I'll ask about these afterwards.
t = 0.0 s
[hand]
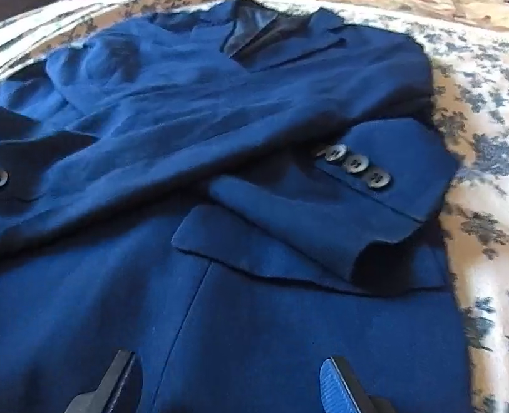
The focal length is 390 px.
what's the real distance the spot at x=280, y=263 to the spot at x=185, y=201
0.063m
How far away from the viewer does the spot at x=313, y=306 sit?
0.153m
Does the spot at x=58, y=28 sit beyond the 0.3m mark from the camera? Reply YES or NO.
YES
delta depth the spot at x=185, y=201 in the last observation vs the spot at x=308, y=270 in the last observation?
0.033m
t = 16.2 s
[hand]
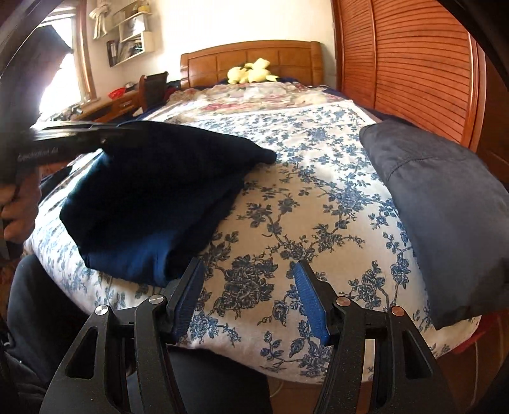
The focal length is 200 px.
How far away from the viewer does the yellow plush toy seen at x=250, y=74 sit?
1.454m
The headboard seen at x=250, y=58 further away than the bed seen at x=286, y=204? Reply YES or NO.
YES
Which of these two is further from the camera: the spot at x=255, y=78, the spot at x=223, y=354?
the spot at x=255, y=78
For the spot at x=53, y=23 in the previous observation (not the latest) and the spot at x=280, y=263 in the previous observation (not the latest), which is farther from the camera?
the spot at x=53, y=23 in the previous observation (not the latest)
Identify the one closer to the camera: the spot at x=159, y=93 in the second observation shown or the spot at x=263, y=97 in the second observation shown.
the spot at x=263, y=97 in the second observation shown
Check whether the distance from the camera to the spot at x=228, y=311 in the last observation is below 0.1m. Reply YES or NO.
NO
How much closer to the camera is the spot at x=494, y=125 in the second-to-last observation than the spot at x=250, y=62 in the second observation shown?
1.194m
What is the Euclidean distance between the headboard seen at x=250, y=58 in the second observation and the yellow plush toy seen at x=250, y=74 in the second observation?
0.270m
